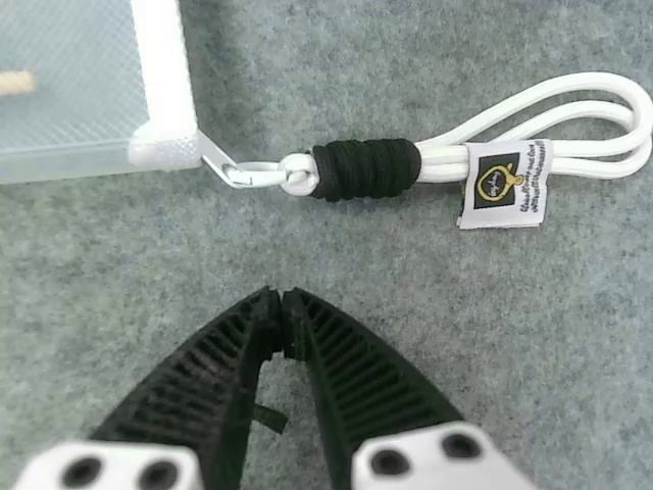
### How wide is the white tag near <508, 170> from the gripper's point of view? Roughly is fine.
approximately 1 inch

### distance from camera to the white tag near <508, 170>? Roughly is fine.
approximately 6 inches

